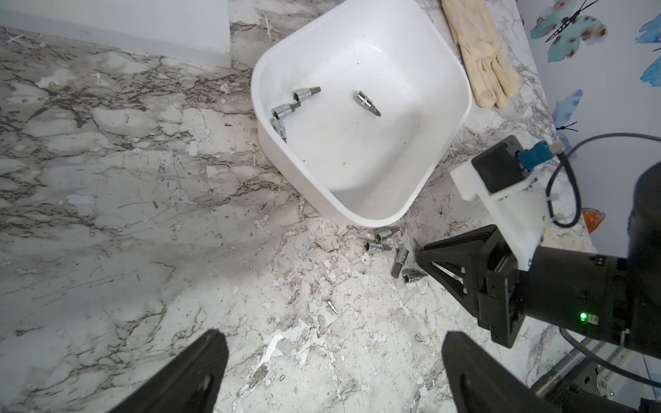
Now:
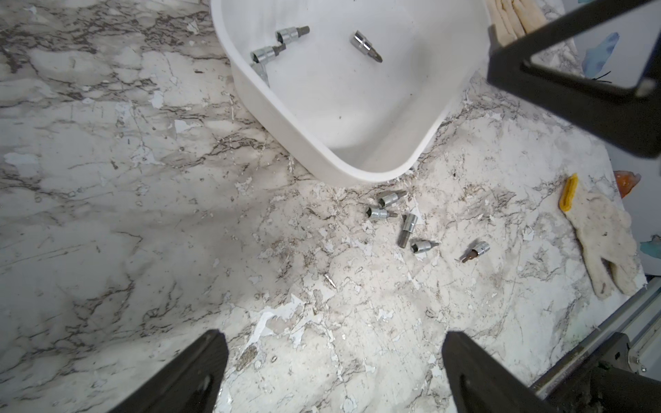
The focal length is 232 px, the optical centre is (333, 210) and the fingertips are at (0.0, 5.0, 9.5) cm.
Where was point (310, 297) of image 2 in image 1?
[314, 322]
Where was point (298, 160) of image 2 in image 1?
[307, 200]
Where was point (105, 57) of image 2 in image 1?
[153, 114]
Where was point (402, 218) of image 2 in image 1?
[396, 251]
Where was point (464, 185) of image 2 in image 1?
[449, 222]
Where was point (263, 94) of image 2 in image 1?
[278, 146]
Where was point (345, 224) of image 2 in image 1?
[346, 257]
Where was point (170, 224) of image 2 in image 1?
[199, 256]
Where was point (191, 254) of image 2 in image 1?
[215, 283]
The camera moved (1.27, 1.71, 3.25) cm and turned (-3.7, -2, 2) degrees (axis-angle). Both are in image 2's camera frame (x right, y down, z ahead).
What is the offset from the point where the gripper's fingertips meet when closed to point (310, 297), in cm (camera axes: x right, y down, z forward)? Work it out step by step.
Match in image 1: (314, 322)
Lens distortion: small
Corrected for the turn = (314, 322) rotated by (3.7, 2, -2) degrees = (326, 304)
Disparity in x = 326 - 310 = 16 px
Pixels from centre = 326 - 333 = -7 px
Depth = (focal length × move right - pixels from centre × move ahead) / disparity = (232 × 1.27 - (-7) × 3.25) / 16 = (294.64 - (-22.75)) / 16 = 317.39 / 16 = 19.8 cm
Right of the camera ≈ -2.0 cm
Down from the camera ≈ 7.0 cm
From the fingertips = (right, down, depth) - fingertips = (-2.0, 7.0, 19.8) - (0.0, 5.0, 9.5) = (-2.0, 2.0, 10.3) cm
Would the fingertips close on that exact spot? no
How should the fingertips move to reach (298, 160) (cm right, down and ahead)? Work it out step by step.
Match in image 1: (307, 200)
Lens distortion: small, but non-square pixels can throw off triangulation
Depth ≈ 19.4 cm
Right of the camera ≈ -2.9 cm
Down from the camera ≈ -4.0 cm
From the fingertips = (right, down, depth) - fingertips = (-2.9, -4.0, 19.4) - (0.0, 5.0, 9.5) = (-2.9, -9.0, 9.9) cm
Would the fingertips close on that exact spot? no
